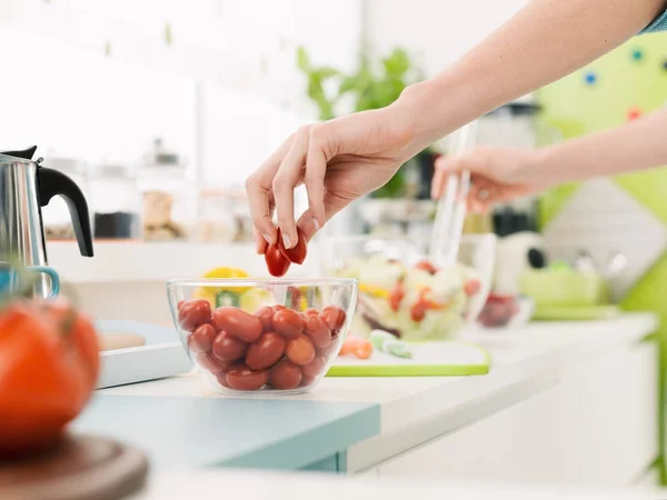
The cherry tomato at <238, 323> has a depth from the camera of 4 feet.
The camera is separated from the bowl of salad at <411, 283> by 5 feet.
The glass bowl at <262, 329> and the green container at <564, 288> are 4 feet apart.
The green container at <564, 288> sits 8 feet from the camera.
